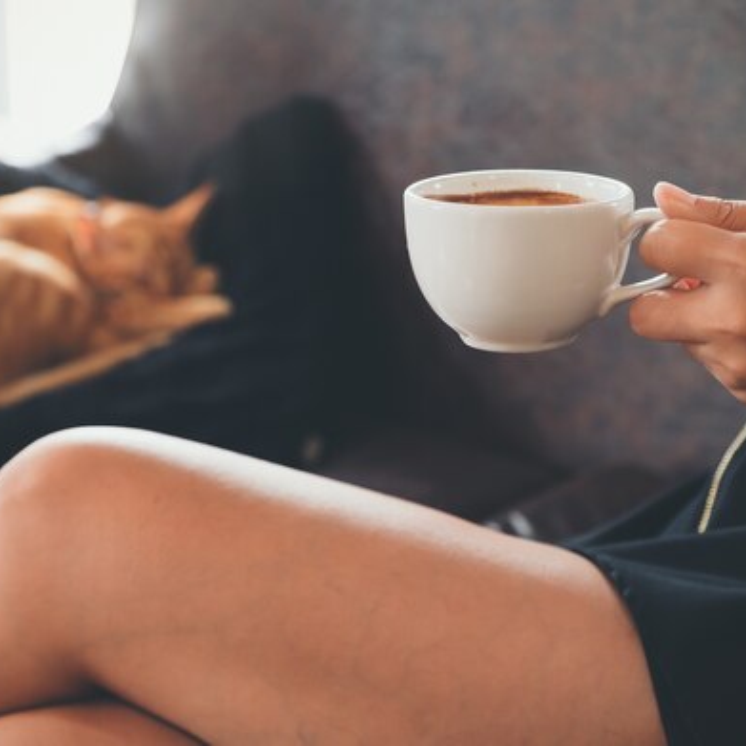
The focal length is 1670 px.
Which sits closer to the camera, the sofa cushion at pixel (189,374) or the white ceramic cup, in this frame?
The white ceramic cup
Range to the surface at (319,563) (feet)?
2.6ft
Please tell me the depth of the sleeping cat at pixel (14,296) as seen from the camera. In feet, please.
4.2ft
How far apart, point to point, are the white ceramic cup at pixel (523,256) and the sleeping cat at pixel (14,296) (feet)?
2.1ft
Please tell me the depth of the surface at (283,46) as seen from the camera. In feet, please.
4.7ft
quick q: the surface at (60,636) under 1ft from the cam? Write 1 for yes and 0 for no.
0
